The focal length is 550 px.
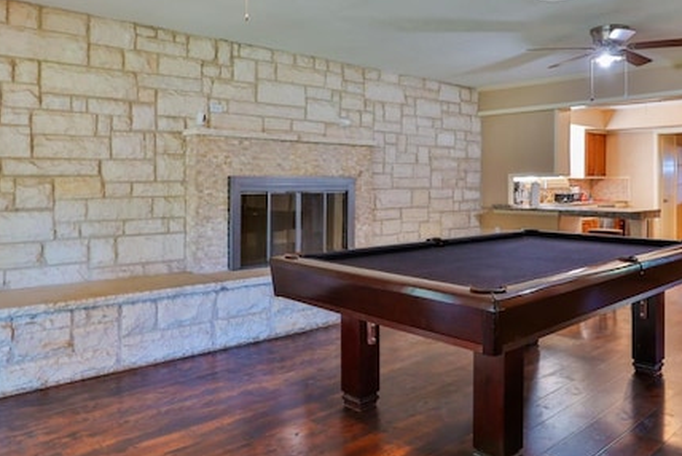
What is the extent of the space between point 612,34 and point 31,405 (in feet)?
13.8

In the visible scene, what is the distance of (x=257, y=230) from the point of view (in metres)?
4.53

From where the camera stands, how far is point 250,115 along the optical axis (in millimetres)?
4481

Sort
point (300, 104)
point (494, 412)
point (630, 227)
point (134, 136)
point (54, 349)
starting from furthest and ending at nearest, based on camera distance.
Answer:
point (630, 227) > point (300, 104) > point (134, 136) > point (54, 349) > point (494, 412)

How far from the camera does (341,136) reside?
16.6 ft

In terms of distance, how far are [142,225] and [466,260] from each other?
239cm

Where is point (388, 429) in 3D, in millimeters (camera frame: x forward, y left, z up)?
(2650, -227, -946)

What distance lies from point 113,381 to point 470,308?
244cm

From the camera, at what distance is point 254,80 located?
449cm

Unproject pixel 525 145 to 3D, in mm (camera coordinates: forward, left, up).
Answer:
(6001, -2079, 930)

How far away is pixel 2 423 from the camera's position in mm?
2845

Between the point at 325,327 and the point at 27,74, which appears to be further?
the point at 325,327

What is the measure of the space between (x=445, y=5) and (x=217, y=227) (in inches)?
91.0

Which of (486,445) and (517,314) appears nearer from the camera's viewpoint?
(517,314)

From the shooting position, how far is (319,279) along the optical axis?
241 cm

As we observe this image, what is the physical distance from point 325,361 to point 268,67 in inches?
96.6

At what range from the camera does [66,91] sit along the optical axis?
3.65 m

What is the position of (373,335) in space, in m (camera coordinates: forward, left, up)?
(2.87, -0.17, -0.55)

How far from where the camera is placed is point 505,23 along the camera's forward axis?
3.68 m

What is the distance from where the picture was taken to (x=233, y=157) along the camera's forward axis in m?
4.27

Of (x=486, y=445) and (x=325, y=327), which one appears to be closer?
(x=486, y=445)

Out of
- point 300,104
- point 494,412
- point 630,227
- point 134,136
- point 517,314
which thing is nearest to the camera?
point 517,314

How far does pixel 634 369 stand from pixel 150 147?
356 centimetres
